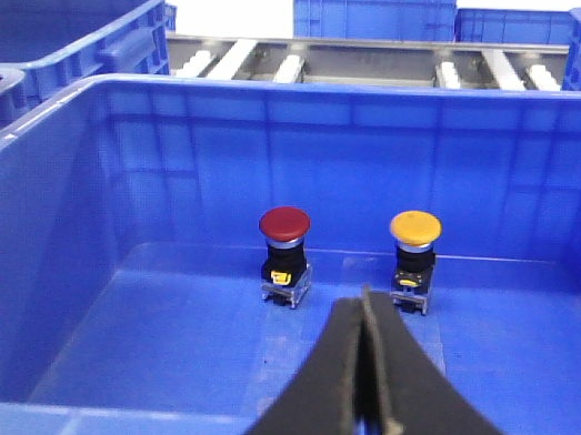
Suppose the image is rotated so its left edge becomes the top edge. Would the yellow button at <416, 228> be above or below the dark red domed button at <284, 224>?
below
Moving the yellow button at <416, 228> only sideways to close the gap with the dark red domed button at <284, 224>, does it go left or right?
left
